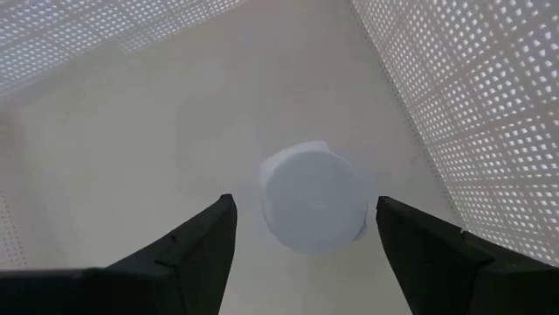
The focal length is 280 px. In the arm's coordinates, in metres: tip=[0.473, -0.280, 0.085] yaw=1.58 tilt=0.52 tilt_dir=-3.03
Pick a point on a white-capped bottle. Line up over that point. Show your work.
White-capped bottle: pixel (314, 197)
Spot straight below the gripper: (312, 207)
Offset right in the image ≈ 0.001 m
Offset up in the image ≈ 0.004 m
Image right, in the arm's axes = (cos(yaw), sin(yaw)) = (cos(1.58), sin(1.58)) = (-0.009, 1.000)
Image up, in the arm's axes = (-sin(yaw), cos(yaw)) = (-1.000, -0.009)
Move = offset right · image right + offset up · image up = 0.001 · (-0.009, 1.000) + 0.004 · (-1.000, -0.009) = (-0.004, 0.001) m
Target = tip + move = (0.473, -0.280) + (-0.004, 0.001) = (0.469, -0.279) m
Distance to move = √((-0.004)² + 0.001²) = 0.004 m
Lined up before the move (within 0.02 m)? 0.004 < 0.02, so yes
